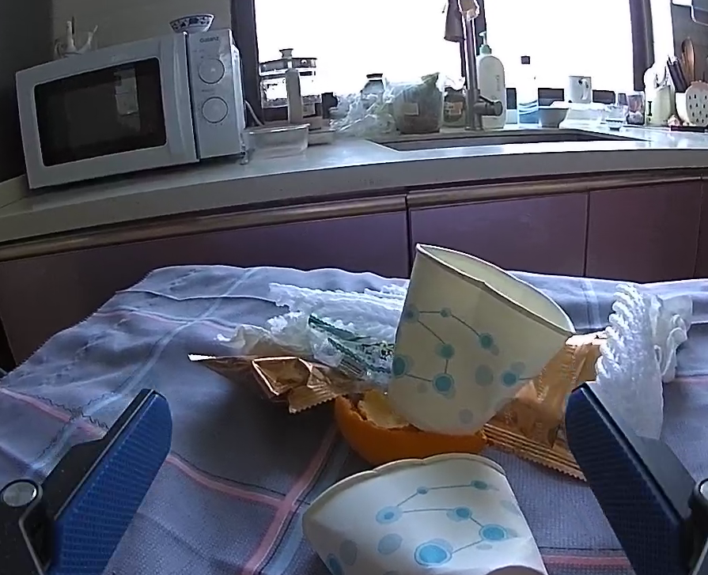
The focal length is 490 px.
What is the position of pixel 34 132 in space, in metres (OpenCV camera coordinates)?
(-0.645, -0.299, 0.785)

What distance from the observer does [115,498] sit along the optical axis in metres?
0.083

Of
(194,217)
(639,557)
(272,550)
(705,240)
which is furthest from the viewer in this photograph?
(705,240)

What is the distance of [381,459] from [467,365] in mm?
67

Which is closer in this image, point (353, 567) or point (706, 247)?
point (353, 567)

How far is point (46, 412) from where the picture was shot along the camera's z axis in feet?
0.950

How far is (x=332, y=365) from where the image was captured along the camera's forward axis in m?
0.287

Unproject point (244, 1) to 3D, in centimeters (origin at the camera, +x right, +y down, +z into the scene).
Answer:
(-31.6, -79.8, 117.4)

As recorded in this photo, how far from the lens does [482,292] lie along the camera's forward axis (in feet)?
0.687

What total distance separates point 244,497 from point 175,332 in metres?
0.198

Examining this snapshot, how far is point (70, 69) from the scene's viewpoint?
754mm

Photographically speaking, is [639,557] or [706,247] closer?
[639,557]

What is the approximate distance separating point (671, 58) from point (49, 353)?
6.176 ft

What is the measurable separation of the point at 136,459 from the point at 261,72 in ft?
3.869

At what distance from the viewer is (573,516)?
7.79 inches

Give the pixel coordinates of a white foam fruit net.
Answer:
[640,352]

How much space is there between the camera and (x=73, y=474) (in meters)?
0.075

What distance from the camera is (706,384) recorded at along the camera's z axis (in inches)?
10.43
